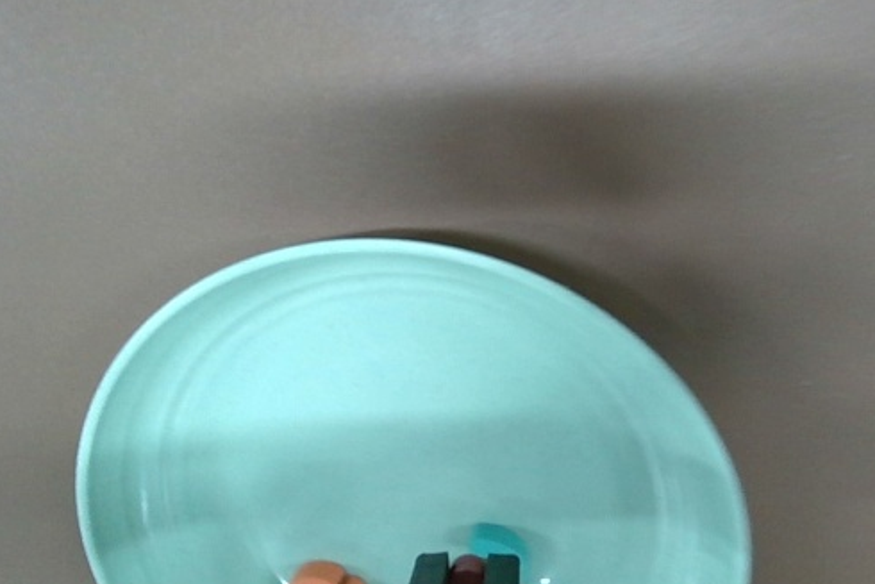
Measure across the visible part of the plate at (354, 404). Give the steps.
Physical size ≈ 18.0 cm
Edge pixels: (79, 461), (725, 455)
Size in the image = √((725 - 79)² + (461 - 455)²) = 646 px
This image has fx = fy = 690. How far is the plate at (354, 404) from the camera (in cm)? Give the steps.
Depth = focal length · physical size / size in the image = 690 · 18.0 / 646 = 19.2 cm
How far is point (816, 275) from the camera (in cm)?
18.7
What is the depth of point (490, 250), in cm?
19.1
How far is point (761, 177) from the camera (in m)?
0.179
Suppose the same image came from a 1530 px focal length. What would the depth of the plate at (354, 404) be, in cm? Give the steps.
Depth = focal length · physical size / size in the image = 1530 · 18.0 / 646 = 42.6 cm
